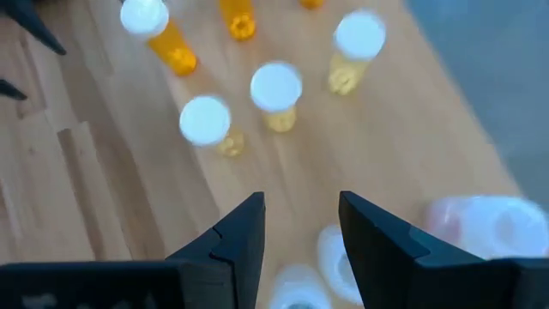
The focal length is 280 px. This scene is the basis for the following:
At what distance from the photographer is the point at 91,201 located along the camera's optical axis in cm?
35.1

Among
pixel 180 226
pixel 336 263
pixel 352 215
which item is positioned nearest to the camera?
pixel 352 215

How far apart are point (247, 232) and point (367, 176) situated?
0.141 metres

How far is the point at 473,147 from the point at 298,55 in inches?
5.55

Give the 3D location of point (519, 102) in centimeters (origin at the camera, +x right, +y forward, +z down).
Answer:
(78.6, 90.5, -17.3)

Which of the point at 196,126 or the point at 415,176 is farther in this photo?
the point at 415,176

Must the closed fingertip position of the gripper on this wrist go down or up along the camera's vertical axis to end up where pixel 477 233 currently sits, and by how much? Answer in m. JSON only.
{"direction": "down", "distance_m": 0.019}

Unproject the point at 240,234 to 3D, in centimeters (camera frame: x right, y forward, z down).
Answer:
(-1.0, 7.0, 2.0)

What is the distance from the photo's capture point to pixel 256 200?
0.315 feet

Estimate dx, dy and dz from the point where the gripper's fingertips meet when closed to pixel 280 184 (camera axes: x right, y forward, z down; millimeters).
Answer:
(-11, 89, 2)

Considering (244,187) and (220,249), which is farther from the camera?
(244,187)

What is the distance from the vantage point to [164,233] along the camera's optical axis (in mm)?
340

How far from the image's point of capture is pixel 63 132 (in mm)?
369

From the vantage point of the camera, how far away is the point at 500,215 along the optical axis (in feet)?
0.427

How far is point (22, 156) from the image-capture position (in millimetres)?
366

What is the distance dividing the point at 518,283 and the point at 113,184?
0.401 m

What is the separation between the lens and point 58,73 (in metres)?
0.384

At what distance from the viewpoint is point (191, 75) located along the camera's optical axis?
0.215 m

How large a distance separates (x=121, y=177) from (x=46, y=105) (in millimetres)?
153

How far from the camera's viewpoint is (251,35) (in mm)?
214

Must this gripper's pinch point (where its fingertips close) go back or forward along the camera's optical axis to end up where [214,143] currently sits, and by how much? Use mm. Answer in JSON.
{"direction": "forward", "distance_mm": 38}

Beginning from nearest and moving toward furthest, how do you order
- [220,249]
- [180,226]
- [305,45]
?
[220,249] → [305,45] → [180,226]

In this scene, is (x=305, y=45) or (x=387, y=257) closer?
(x=387, y=257)

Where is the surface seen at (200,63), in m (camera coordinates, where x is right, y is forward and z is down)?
(-0.062, 0.216, -0.072)

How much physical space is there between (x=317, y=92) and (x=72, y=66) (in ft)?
1.222

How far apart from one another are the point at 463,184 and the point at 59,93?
48.1 centimetres

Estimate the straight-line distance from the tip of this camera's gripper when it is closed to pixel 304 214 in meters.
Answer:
0.088
